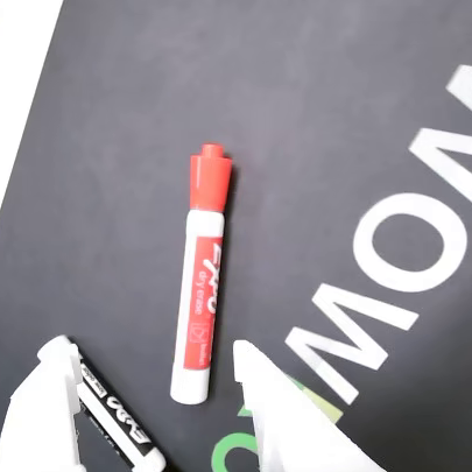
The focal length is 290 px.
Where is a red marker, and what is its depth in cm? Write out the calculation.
Position in the image: (198, 289)
Edge pixels: (189, 405), (213, 143)
Apparent span = √((213 - 189)² + (405 - 143)²) = 263 px
Actual span ≈ 15.1 cm
Depth = focal length · actual span / apparent span = 290 · 15.1 / 263 = 16.7 cm
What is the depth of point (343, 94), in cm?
13.4
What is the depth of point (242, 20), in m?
0.144
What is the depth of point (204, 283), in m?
0.163
